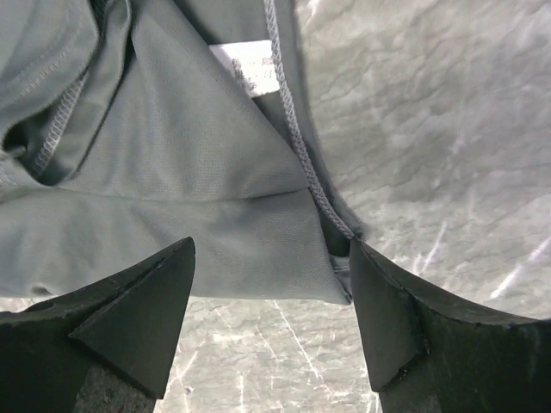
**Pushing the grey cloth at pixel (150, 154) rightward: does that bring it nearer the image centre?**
yes

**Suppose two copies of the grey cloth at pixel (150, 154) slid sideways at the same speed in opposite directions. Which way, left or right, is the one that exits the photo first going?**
left

